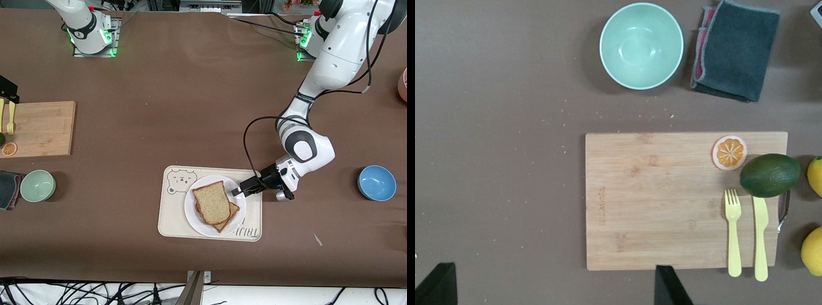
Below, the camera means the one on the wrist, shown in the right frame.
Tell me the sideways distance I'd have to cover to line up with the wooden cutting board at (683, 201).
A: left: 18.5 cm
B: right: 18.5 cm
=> B
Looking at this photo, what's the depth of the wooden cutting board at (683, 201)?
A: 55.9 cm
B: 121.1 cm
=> A
